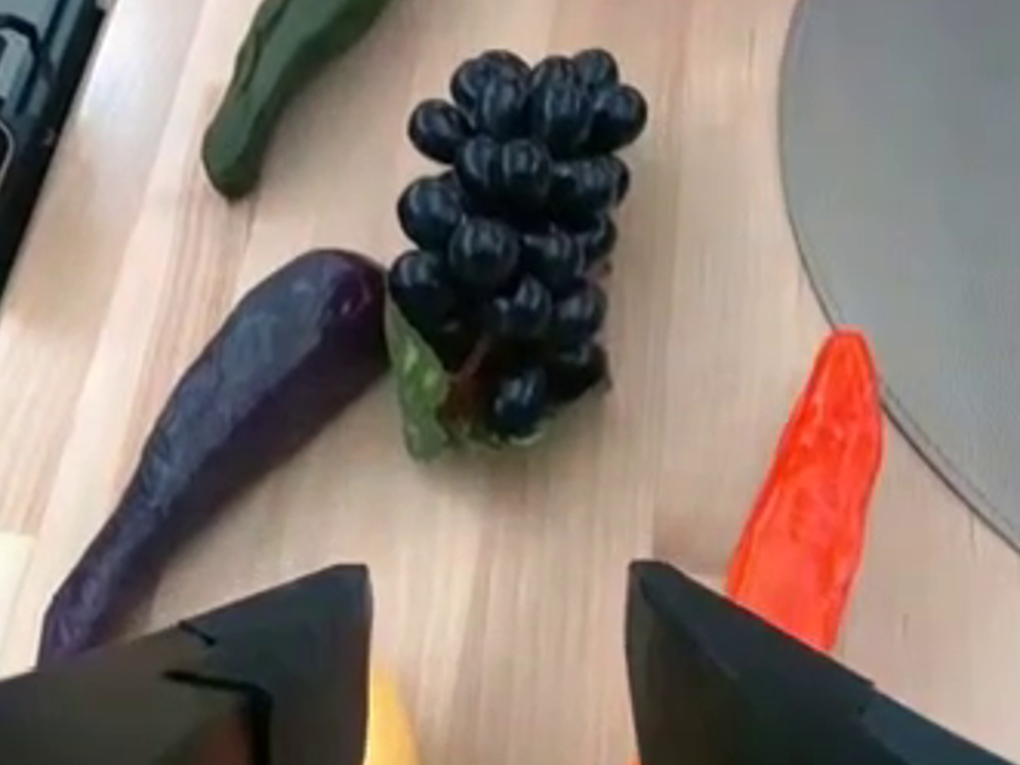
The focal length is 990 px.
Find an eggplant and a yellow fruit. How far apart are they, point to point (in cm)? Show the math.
Eggplant: pixel (294, 356), depth ≈ 27.6 cm
Yellow fruit: pixel (389, 763), depth ≈ 22.2 cm
Gap across the image ≈ 9.9 cm
Depth gap = 27.6 − 22.2 = 5.4 cm
Total distance = √(gap across the image² + depth gap²) = √(9.9² + 5.4²) = 11.3 cm
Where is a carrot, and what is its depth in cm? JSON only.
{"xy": [796, 562], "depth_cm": 23.0}
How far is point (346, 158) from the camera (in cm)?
34.4
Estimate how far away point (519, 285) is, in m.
0.25
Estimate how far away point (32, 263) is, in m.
0.36
